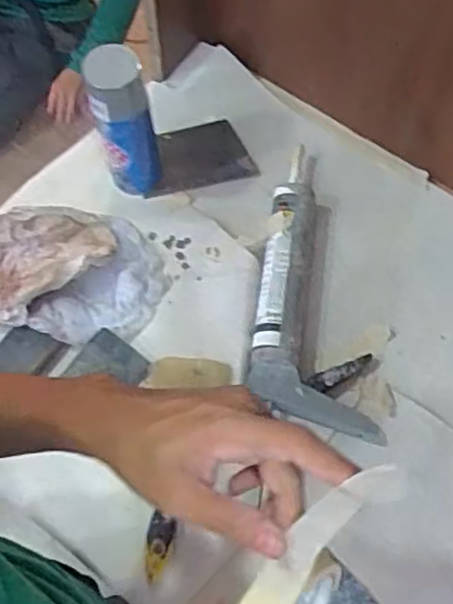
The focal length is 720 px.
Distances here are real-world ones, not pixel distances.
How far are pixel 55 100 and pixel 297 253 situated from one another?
1198mm

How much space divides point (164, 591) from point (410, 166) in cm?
60.7

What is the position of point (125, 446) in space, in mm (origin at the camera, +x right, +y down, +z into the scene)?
(-58, 83, 427)

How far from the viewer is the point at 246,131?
990mm

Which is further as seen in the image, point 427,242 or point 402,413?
point 427,242

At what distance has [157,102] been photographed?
1029 millimetres

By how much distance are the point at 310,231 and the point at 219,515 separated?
54.0 cm

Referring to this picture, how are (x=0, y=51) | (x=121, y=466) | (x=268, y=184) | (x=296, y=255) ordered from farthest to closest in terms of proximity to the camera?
(x=0, y=51) > (x=268, y=184) > (x=296, y=255) > (x=121, y=466)

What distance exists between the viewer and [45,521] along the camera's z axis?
0.79 meters

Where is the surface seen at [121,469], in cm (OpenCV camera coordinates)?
(-6.1, 9.7, 42.9)

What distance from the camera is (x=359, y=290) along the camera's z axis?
880 mm

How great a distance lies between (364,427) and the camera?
807 millimetres

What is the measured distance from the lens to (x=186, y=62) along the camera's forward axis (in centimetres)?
102.8

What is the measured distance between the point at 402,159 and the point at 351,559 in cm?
52.1

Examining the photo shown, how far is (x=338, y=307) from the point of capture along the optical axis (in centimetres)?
86.6

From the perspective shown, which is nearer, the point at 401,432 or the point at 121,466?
the point at 121,466

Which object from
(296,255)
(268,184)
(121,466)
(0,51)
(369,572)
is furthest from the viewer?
(0,51)

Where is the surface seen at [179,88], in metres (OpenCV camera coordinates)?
(-0.068, -0.308, 1.029)

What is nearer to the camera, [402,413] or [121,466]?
[121,466]

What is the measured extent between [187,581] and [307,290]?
0.34 meters

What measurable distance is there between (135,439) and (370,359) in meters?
0.47

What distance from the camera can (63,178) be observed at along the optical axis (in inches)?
38.37

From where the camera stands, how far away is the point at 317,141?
3.197ft
